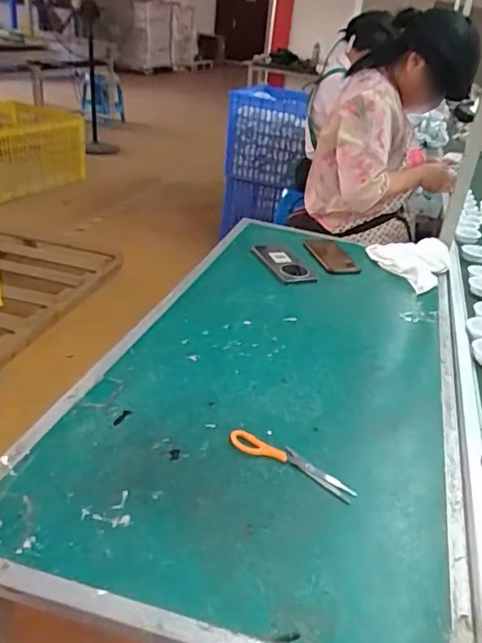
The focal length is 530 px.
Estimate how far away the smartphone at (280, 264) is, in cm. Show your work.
Edges: (252, 248), (317, 279)
Real size parallel to the image plane ~ 15.0 cm
Apparent size = sqrt((317 - 252)**2 + (279 - 248)**2) = 72 px
Distance from the camera = focal length * real size / apparent size = 530 * 15.0 / 72 = 110.4 cm
